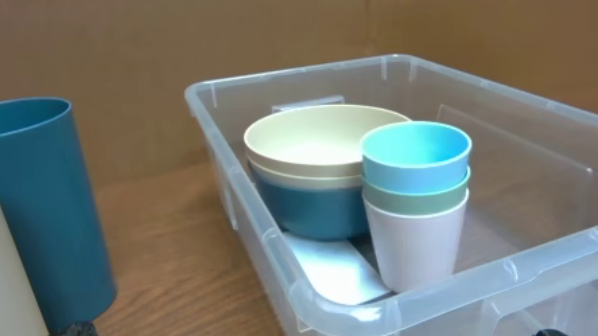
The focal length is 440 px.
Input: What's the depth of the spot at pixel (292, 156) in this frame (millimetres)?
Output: Estimated at 457 millimetres.
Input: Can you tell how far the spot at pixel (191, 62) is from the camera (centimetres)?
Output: I'd say 57.2 centimetres.
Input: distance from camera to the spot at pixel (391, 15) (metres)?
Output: That's 0.648 metres.
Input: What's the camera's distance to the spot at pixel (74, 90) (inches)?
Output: Around 21.1 inches.
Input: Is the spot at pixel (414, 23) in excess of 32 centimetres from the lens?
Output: yep
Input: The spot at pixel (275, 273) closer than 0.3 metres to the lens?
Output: yep
